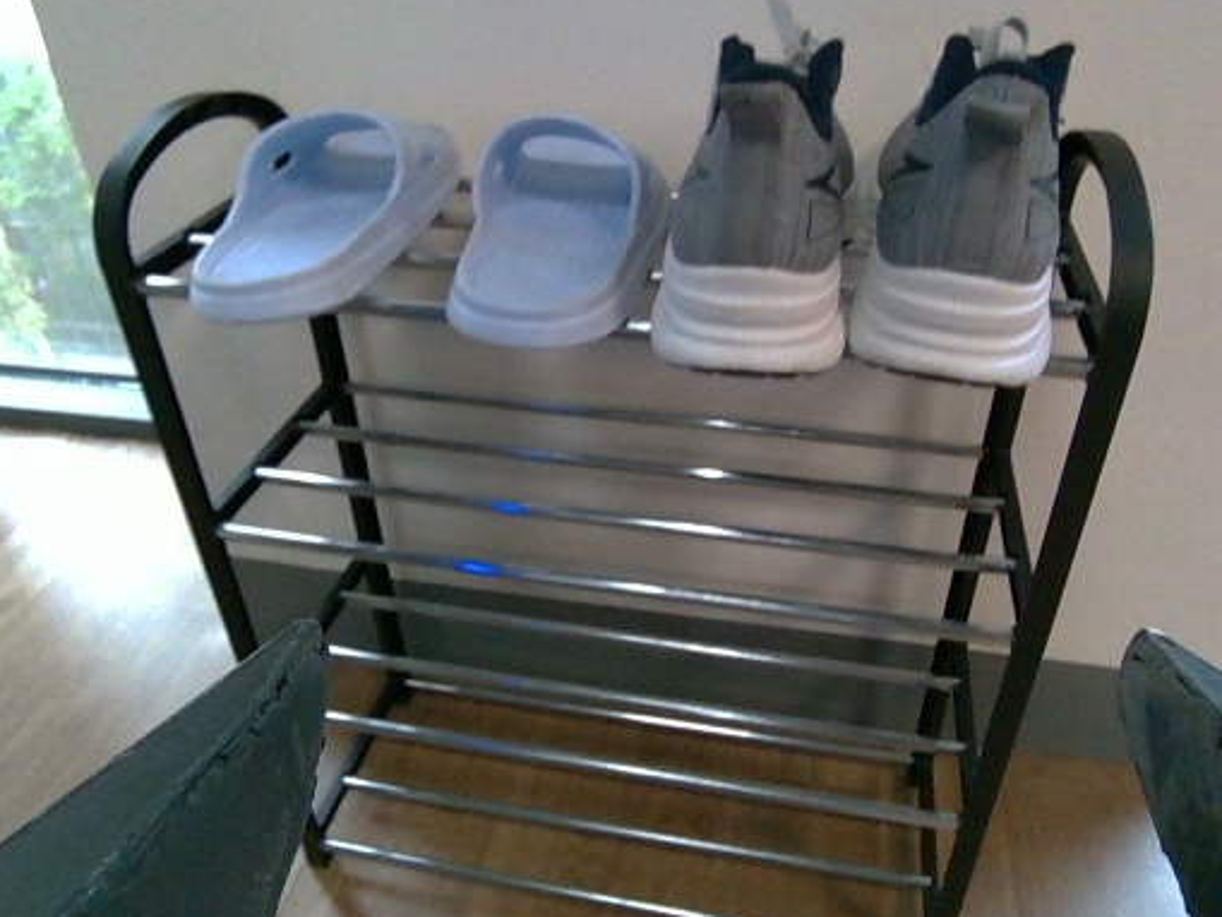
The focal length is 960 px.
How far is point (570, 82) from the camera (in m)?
0.534
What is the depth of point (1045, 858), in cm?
74.2
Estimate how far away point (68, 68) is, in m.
0.587
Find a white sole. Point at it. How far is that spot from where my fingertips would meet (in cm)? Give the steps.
Where the fingertips would meet: at (721, 655), depth ~ 10.0 cm
White sole: at (755, 320), depth ~ 37.6 cm
Ahead = object depth - fingertip depth = 37.6 - 10.0 = 27.6 cm
Right of the fingertips ~ 3.5 cm
Down from the fingertips ~ -7.0 cm
Straight-line distance = sqrt(ahead**2 + right**2 + down**2) = sqrt(27.6**2 + 3.5**2 + (-7.0)**2) = 28.7 cm
